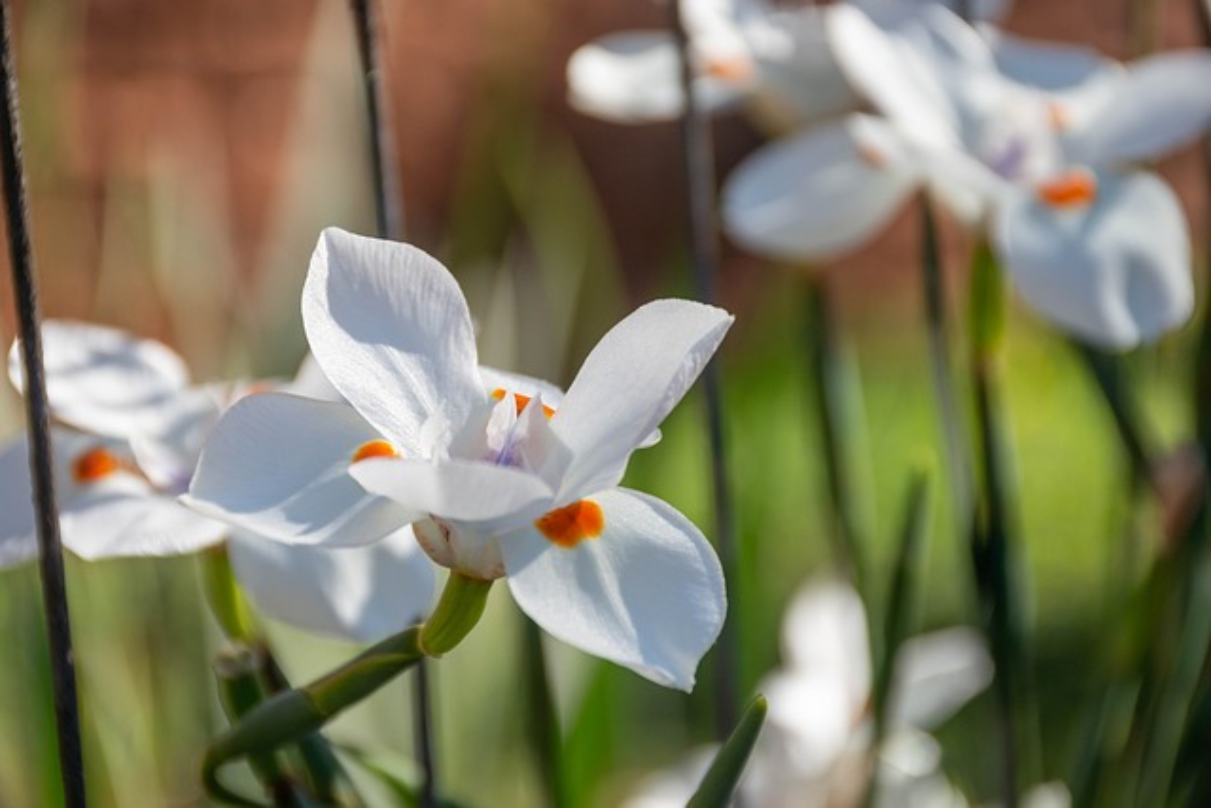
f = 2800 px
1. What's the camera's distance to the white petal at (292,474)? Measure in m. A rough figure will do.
0.32 meters
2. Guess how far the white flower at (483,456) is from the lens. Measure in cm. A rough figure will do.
34 centimeters
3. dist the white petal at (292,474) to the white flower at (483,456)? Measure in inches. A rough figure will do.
1 inch
